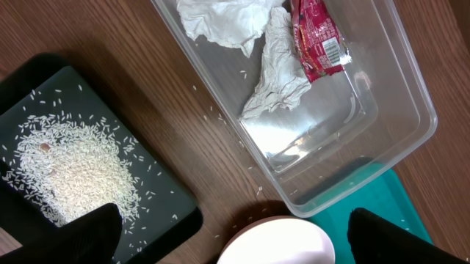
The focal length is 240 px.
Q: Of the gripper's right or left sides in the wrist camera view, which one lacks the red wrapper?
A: left
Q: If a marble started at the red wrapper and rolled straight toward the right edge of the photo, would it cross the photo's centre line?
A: no
